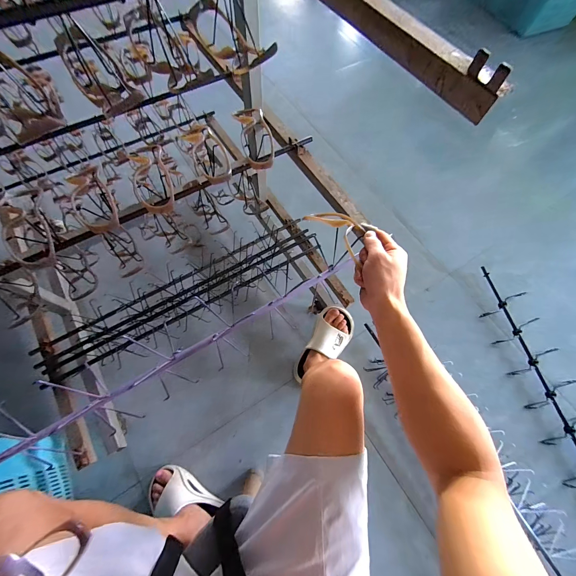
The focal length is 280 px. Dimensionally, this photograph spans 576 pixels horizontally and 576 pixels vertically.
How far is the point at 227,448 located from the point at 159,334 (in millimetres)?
353

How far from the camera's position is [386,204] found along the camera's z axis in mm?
1057

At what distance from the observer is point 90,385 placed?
0.644 metres

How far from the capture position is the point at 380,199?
1067mm

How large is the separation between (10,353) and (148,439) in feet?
1.459

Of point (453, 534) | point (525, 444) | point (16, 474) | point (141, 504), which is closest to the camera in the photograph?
point (453, 534)

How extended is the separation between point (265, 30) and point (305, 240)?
968mm

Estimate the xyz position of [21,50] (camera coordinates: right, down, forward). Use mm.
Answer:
(-512, -456, 530)

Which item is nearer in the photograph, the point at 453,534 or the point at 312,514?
the point at 453,534

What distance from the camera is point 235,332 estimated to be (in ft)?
2.757

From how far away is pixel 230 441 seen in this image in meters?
0.742

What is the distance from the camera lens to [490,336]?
857 mm

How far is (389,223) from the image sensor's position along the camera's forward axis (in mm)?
1025

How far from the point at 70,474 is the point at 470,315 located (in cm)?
116.0

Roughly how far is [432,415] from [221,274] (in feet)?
1.855

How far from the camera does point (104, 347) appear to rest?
647mm

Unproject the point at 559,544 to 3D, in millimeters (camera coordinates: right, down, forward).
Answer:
(600, 566, 609)

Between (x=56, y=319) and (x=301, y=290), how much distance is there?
0.639m

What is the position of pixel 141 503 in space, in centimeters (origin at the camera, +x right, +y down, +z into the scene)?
(-35.6, 52.5, 67.2)

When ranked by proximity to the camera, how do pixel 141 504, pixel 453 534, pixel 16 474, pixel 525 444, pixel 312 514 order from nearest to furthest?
pixel 453 534, pixel 312 514, pixel 16 474, pixel 141 504, pixel 525 444

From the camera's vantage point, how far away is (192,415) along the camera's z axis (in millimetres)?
754

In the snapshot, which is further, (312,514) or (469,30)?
(469,30)

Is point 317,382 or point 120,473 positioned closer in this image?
point 317,382
